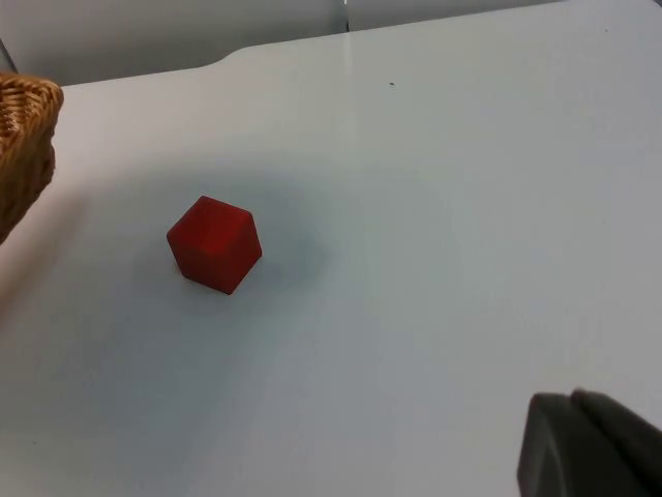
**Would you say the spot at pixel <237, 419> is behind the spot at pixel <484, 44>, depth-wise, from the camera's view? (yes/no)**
No

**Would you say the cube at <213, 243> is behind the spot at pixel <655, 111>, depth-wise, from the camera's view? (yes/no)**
No

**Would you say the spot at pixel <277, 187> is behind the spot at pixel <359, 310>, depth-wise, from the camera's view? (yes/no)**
Yes

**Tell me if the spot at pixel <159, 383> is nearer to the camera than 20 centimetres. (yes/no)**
No

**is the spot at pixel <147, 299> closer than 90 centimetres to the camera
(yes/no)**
Yes

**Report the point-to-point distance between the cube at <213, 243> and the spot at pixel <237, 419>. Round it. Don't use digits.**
Thirteen centimetres

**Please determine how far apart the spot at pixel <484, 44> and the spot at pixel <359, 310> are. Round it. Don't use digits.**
Forty centimetres

